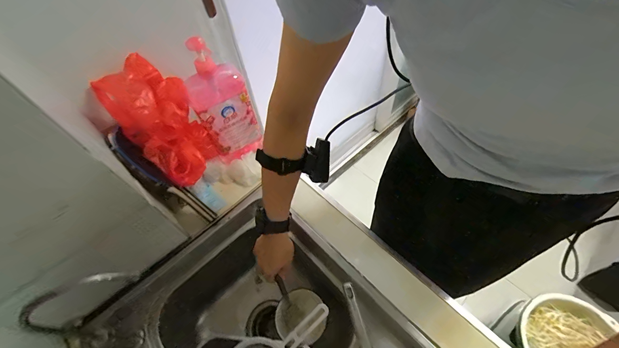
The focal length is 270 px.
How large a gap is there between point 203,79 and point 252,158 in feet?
0.629

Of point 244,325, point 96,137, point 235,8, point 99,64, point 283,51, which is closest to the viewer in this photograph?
point 283,51

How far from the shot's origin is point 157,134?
502 mm

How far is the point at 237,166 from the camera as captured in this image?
24.59 inches

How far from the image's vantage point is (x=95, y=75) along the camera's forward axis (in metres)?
0.455

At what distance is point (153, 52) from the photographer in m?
0.571

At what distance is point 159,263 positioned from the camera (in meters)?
0.521

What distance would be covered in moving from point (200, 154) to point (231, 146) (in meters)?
0.090

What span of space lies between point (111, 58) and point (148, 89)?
7.2 cm

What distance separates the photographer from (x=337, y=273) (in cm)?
50.4

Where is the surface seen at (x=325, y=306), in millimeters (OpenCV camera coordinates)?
(30, 242, 492)

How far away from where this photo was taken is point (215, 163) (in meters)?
0.622

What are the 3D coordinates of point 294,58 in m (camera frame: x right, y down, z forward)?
(-0.018, -0.139, 0.325)

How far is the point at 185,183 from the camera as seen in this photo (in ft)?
1.736

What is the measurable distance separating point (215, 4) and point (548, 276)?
116.2cm

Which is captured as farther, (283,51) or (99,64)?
(99,64)

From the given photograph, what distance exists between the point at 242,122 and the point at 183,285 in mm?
351

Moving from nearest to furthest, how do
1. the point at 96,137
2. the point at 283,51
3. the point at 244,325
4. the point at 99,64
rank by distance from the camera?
the point at 283,51, the point at 99,64, the point at 96,137, the point at 244,325

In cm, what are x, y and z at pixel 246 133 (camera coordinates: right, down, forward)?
(-14.2, -9.3, 61.1)

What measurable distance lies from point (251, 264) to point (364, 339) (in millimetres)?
324

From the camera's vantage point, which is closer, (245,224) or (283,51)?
(283,51)

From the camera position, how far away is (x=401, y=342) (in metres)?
0.440

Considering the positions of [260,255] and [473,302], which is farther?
[473,302]
